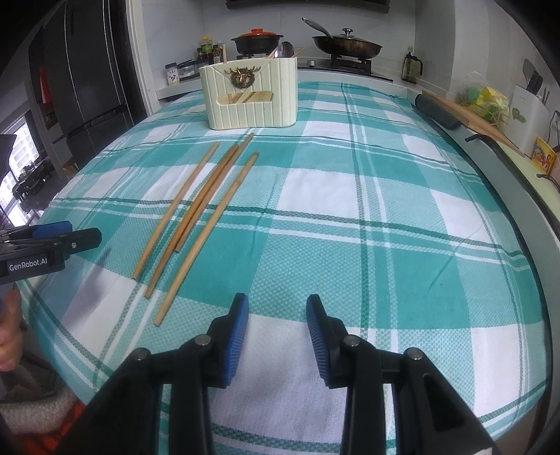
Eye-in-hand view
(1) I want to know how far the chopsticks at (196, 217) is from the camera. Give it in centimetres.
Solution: Approximately 18.8 centimetres
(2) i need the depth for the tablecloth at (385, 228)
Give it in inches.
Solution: Approximately 6.8 inches
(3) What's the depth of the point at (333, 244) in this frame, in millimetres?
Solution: Approximately 165 millimetres
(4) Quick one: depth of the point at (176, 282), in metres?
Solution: Approximately 0.144 metres
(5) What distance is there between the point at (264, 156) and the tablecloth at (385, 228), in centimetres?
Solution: Approximately 17.0 centimetres
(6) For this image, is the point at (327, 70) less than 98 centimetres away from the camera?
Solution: Yep
